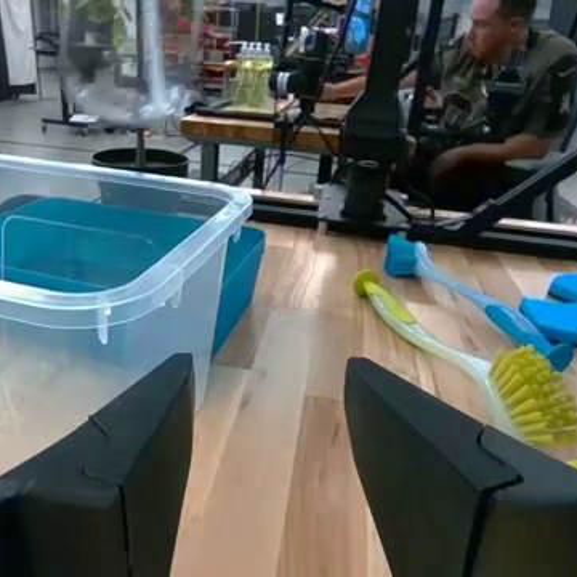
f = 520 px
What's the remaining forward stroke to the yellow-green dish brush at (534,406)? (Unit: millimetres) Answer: Roughly 195 millimetres ahead of the tips.
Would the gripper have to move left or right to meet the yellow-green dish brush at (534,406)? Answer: Right, judging by the image.
